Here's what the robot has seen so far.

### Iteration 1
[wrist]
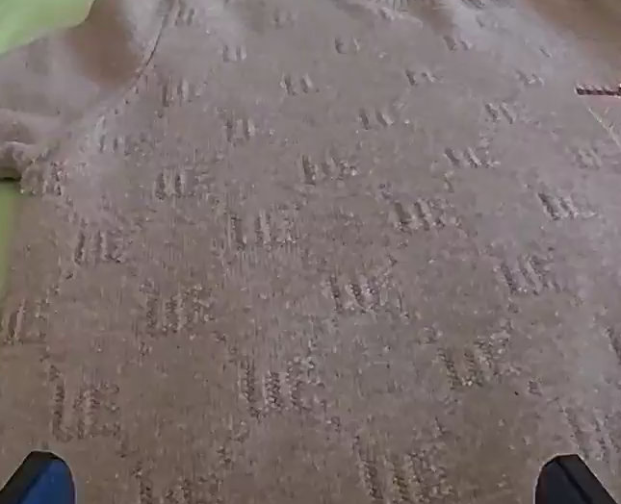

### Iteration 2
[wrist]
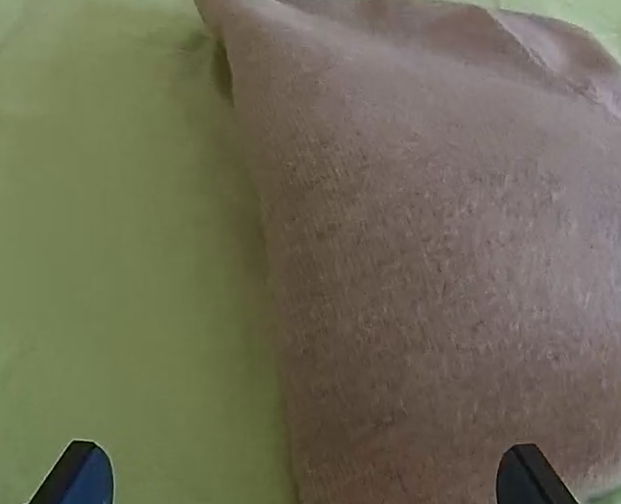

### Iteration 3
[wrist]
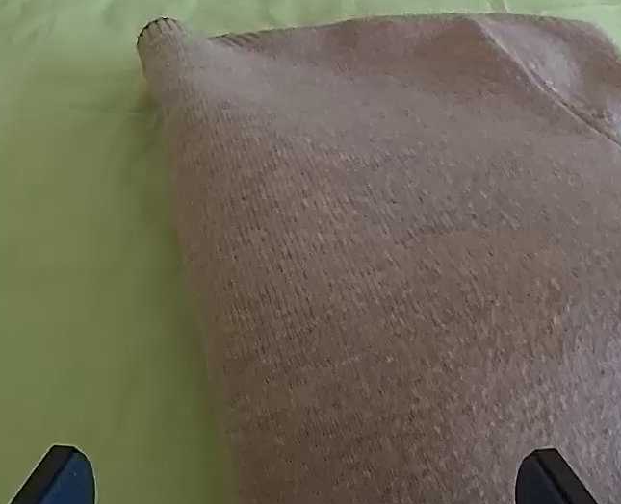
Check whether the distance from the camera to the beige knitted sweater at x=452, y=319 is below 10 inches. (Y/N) Y.
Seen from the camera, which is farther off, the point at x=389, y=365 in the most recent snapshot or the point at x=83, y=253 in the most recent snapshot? The point at x=83, y=253 in the most recent snapshot.
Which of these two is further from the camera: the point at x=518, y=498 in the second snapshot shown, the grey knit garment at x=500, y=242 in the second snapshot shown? The grey knit garment at x=500, y=242 in the second snapshot shown.
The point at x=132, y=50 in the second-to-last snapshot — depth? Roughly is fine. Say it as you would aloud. Thirteen inches.
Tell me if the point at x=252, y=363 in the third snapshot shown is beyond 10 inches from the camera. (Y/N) N.
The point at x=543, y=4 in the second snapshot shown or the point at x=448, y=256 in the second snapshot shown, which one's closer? The point at x=448, y=256 in the second snapshot shown.
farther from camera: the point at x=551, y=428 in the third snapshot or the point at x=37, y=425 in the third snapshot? The point at x=37, y=425 in the third snapshot.
